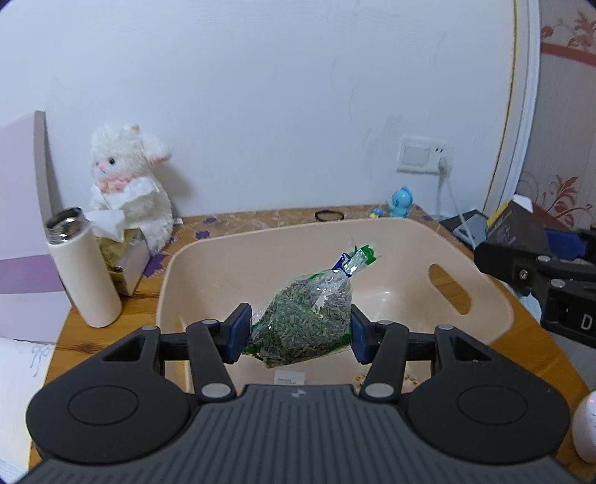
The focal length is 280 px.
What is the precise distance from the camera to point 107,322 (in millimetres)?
295

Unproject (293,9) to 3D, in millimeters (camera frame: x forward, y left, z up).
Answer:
(378, 10, 427)

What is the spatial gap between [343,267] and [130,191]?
37.3 cm

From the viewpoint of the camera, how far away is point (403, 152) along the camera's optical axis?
595mm

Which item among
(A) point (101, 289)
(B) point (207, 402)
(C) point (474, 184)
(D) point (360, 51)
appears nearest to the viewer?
(B) point (207, 402)

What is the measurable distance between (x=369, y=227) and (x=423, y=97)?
421 millimetres

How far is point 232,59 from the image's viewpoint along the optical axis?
41.1 centimetres

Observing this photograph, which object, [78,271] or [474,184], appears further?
[474,184]

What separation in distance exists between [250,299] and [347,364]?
0.450 ft

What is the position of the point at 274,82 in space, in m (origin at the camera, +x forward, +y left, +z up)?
(0.455, 0.045, 0.295)

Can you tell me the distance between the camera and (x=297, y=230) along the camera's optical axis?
30.4cm

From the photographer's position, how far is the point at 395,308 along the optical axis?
358 mm

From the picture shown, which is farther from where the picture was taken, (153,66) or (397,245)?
(153,66)

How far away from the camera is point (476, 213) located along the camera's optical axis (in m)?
0.732

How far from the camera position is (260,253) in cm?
30.2

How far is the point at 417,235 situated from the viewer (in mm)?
328

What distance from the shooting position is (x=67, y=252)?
22.8cm

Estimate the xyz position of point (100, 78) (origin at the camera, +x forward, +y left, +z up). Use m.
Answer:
(0.351, 0.371, 0.304)

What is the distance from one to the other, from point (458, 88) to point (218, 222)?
0.654 meters

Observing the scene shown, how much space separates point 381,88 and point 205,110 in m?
0.358

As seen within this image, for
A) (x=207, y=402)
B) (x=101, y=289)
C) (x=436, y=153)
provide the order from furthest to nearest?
(x=436, y=153) → (x=101, y=289) → (x=207, y=402)

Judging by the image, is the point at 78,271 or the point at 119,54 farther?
the point at 119,54
